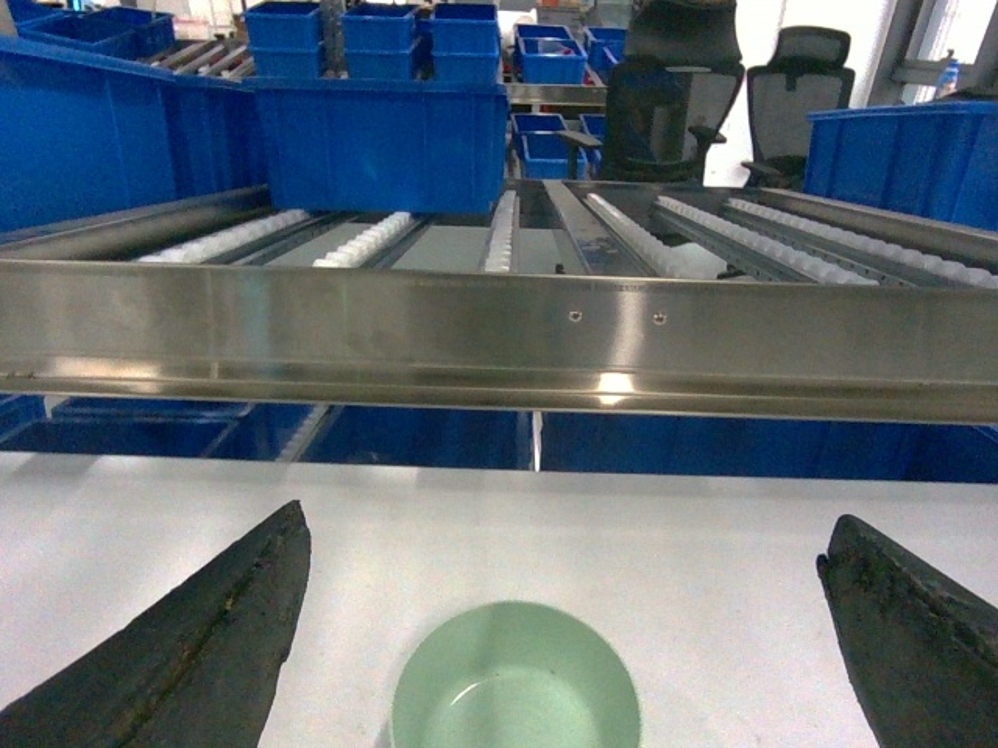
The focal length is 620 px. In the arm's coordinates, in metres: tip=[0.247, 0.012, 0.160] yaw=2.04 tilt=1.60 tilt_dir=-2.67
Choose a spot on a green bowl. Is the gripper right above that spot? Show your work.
Green bowl: at (515, 686)
Going straight down, the gripper lands: below the image
Error right in the image ~ -0.006 m
Error up in the image ~ 0.151 m
Image right, in the arm's axes = (cos(yaw), sin(yaw)) = (cos(2.04), sin(2.04)) = (-0.452, 0.892)
Image up, in the arm's axes = (-sin(yaw), cos(yaw)) = (-0.892, -0.452)
Move = error right * image right + error up * image up = -0.006 * (-0.452, 0.892) + 0.151 * (-0.892, -0.452) = (-0.132, -0.074) m
Goal = tip + move = (0.247, 0.012) + (-0.132, -0.074) = (0.115, -0.062) m
Length of the move = sqrt((-0.132)**2 + (-0.074)**2) = 0.151 m
Lined up (within 0.02 m)? 0.151 >= 0.02, so no
